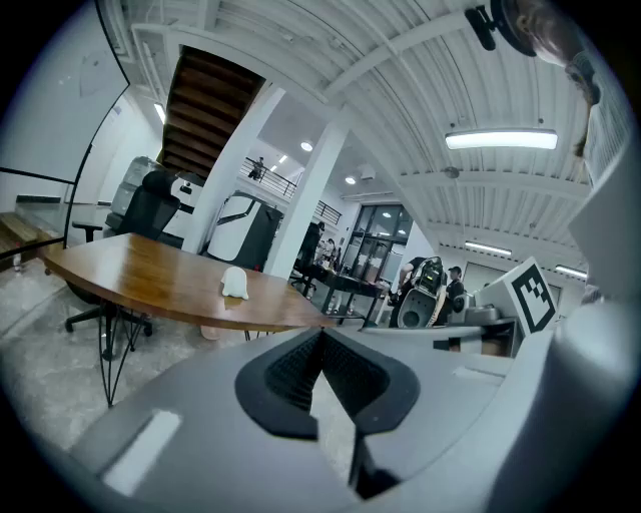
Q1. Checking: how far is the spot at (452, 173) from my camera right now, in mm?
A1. 1662

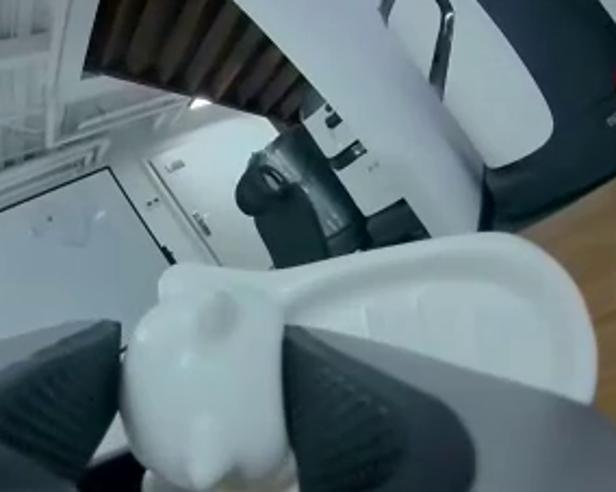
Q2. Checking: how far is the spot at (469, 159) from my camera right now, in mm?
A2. 1685

